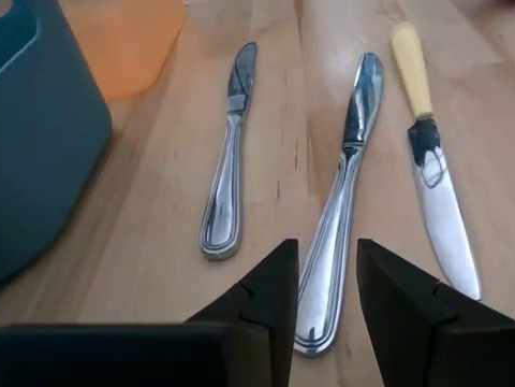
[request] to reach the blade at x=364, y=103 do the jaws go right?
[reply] yes
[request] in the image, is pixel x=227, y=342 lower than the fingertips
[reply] yes
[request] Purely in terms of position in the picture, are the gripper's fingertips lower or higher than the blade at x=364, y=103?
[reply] lower
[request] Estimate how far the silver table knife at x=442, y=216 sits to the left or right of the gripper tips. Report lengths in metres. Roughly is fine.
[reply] right: 0.06 metres
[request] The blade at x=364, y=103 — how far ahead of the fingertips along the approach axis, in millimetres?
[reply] ~127 millimetres
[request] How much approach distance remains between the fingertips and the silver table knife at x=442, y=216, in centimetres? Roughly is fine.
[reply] ~5 centimetres
